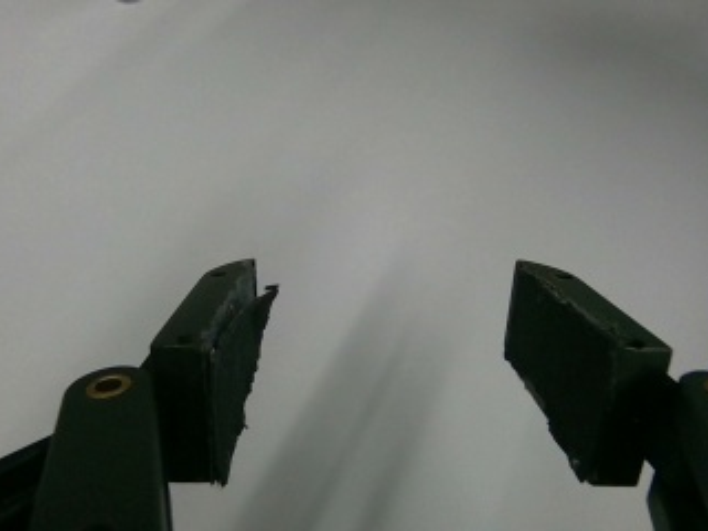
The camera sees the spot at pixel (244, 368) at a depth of 9 centimetres.
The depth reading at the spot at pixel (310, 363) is 17 centimetres.
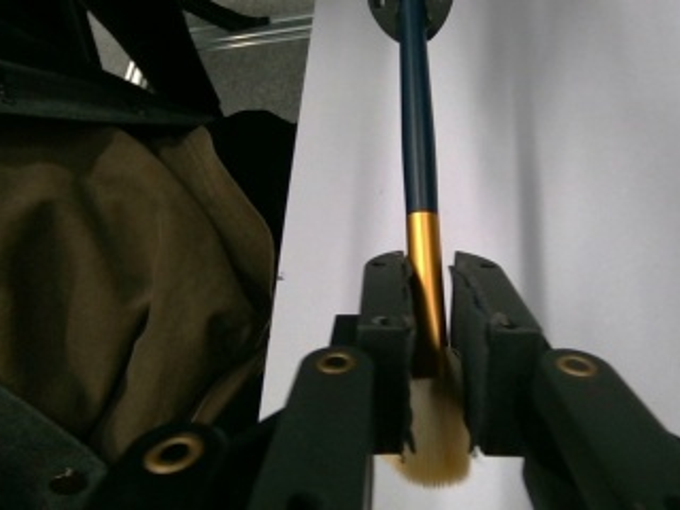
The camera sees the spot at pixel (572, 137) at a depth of 19 centimetres.
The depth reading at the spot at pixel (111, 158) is 33 centimetres.
